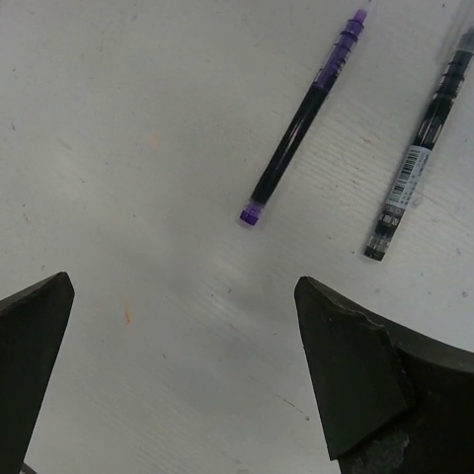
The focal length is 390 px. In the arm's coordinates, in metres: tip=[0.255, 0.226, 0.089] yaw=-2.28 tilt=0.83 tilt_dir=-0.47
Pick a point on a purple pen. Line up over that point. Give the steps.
Purple pen: pixel (349, 37)
Spot straight below the gripper: (219, 261)
Offset right in the picture: about 0.064 m
Offset up in the picture: about 0.113 m
Picture right, in the arm's axes = (cos(yaw), sin(yaw)) = (cos(-2.28), sin(-2.28)) = (-0.651, -0.759)
Picture up, in the arm's axes = (-sin(yaw), cos(yaw)) = (0.759, -0.651)
Move = offset right * picture right + offset up * picture up = 0.064 * (-0.651, -0.759) + 0.113 * (0.759, -0.651) = (0.044, -0.122) m
Target = tip + move = (0.255, 0.226) + (0.044, -0.122) = (0.299, 0.104) m
Length of the move = sqrt(0.044^2 + (-0.122)^2) = 0.130 m
Lined up already (within 0.02 m)? 0.130 >= 0.02, so no
